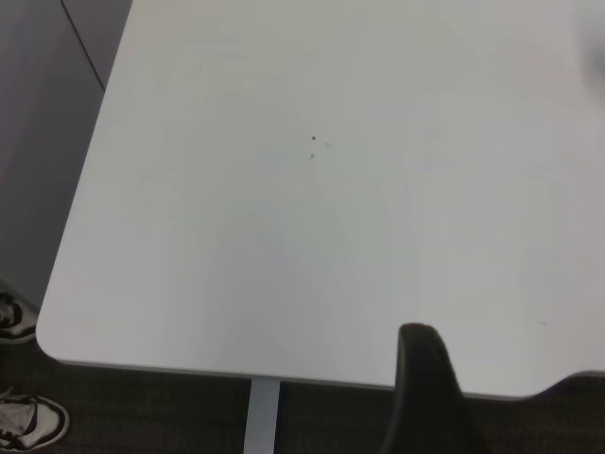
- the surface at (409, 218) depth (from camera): 52 cm.
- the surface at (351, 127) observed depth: 56 cm.
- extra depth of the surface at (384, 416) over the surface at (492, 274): 81 cm.
